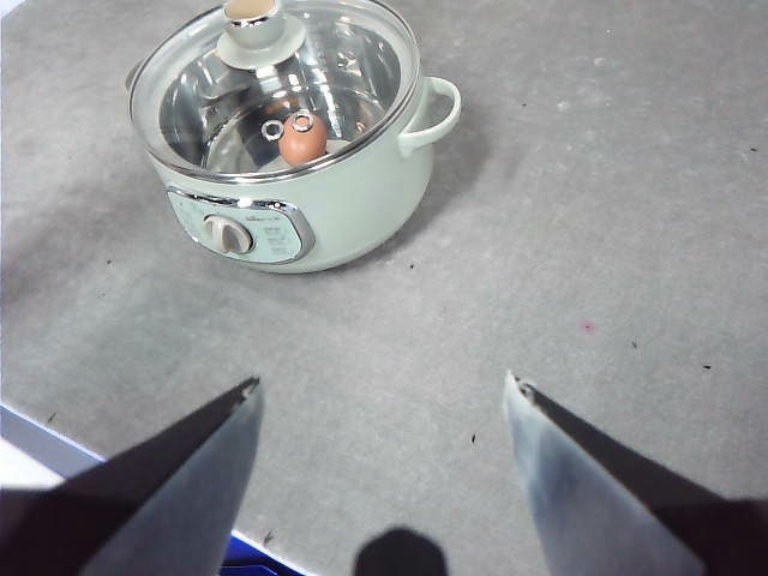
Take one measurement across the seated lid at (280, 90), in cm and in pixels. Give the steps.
True size ≈ 23.2 cm
Edges: (131, 90), (413, 90)
Size in pixels = 413 - 131 = 282 px
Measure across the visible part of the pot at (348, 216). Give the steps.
True size ≈ 24.4 cm
Edges: (176, 216), (413, 33)
Size in pixels = √((413 - 176)² + (216 - 33)²) = 299 px
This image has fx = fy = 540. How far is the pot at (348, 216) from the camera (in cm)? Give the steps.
Depth = focal length × true size / size in pixels = 540 × 24.4 / 299 = 44.1 cm
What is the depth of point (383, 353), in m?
0.446
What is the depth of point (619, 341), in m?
0.427
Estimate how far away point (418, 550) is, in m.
0.366
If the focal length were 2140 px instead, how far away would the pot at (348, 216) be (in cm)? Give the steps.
Depth = focal length × true size / size in pixels = 2140 × 24.4 / 299 = 174.6 cm
